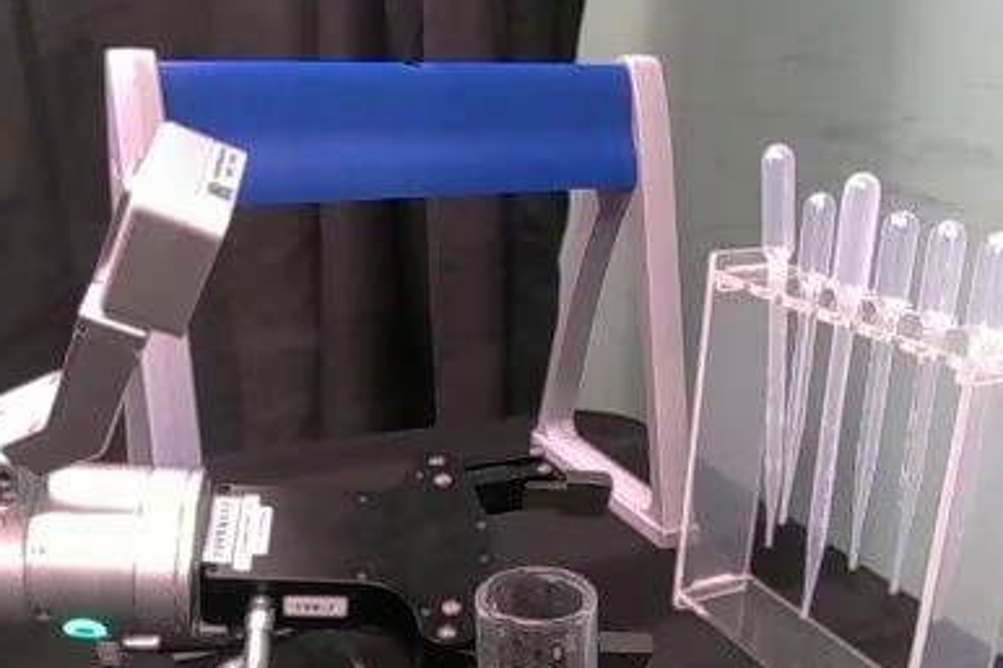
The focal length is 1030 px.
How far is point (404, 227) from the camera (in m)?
1.044
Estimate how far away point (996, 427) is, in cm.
38.2
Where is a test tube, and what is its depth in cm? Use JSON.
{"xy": [549, 664], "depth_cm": 14.4}
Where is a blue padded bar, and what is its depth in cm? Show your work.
Position in the image: (323, 131)
Opposite edges: (398, 63), (398, 196)
Size in the image = 196 − 63 = 133 px
True size ≈ 6.7 cm
Distance = focal length × true size ÷ size in the image = 1030 × 6.7 ÷ 133 = 51.9 cm
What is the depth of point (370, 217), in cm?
102.3
